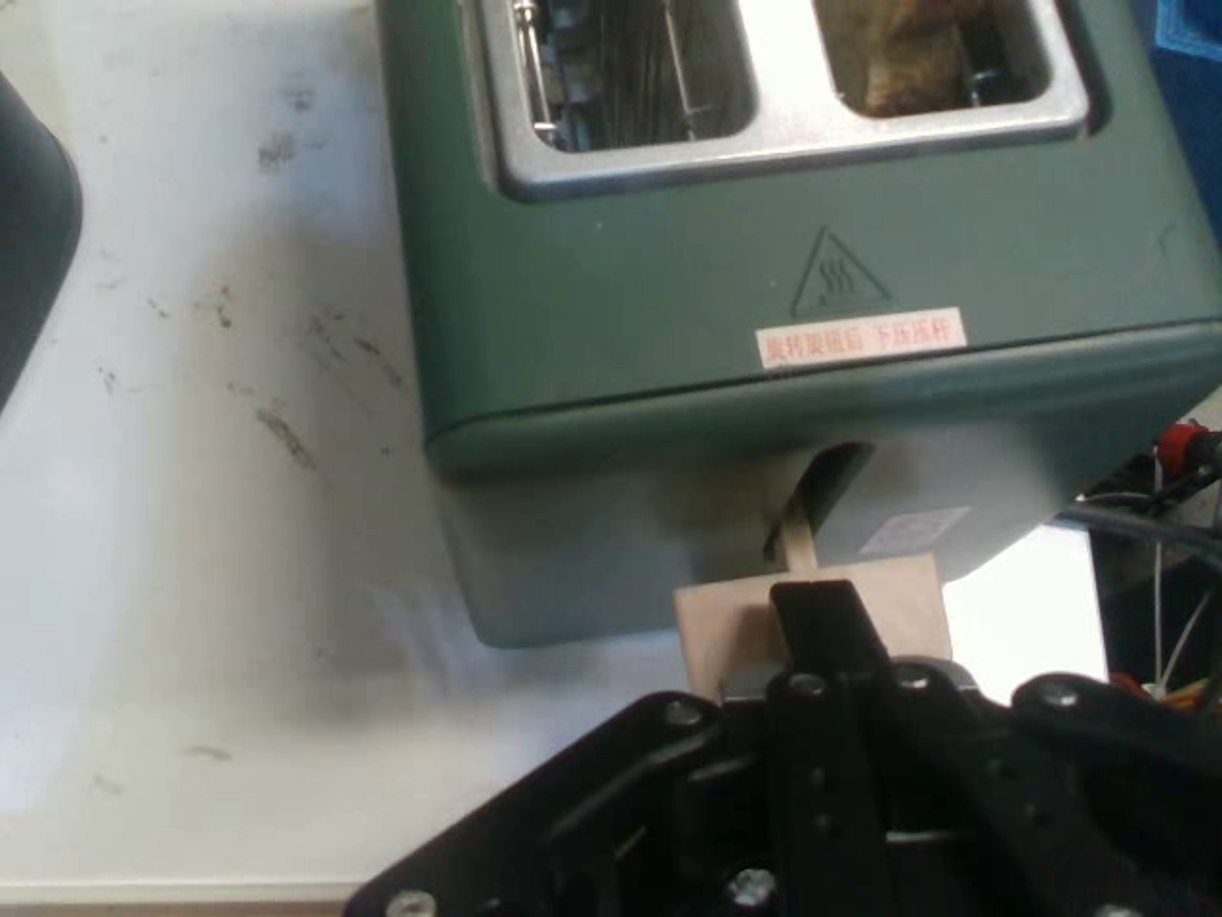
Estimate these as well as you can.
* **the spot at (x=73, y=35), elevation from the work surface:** 0.0 cm
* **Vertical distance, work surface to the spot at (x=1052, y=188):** 16.1 cm
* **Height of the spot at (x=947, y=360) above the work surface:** 15.9 cm
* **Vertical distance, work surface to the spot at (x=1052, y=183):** 16.1 cm
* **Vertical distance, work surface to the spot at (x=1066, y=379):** 15.5 cm
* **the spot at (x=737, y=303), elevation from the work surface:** 16.1 cm
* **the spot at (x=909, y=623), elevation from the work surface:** 12.2 cm
